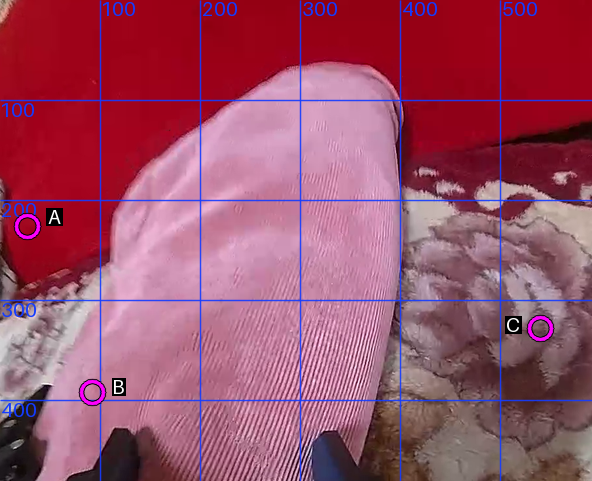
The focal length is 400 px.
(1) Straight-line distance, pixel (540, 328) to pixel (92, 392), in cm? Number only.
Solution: 20.9
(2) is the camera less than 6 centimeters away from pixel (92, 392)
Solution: Nope.
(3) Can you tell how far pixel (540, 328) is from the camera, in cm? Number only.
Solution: 17.5
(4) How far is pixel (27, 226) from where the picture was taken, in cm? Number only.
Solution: 59.0
